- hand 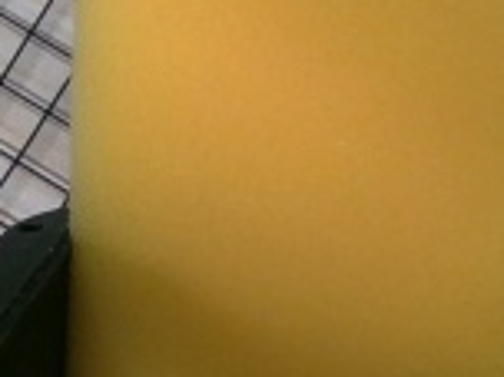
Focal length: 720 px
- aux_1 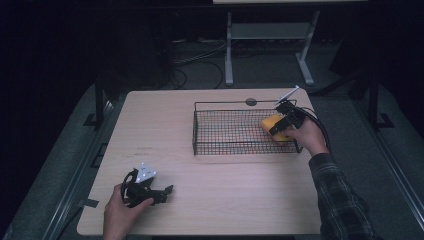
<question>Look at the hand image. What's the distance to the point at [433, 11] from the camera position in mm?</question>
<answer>About 87mm.</answer>
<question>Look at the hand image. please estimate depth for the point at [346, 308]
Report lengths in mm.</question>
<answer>About 84mm.</answer>
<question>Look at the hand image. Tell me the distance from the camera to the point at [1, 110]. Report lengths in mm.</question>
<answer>About 158mm.</answer>
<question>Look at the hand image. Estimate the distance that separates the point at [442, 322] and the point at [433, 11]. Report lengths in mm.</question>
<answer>About 37mm.</answer>
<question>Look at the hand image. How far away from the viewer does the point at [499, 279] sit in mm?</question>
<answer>About 84mm.</answer>
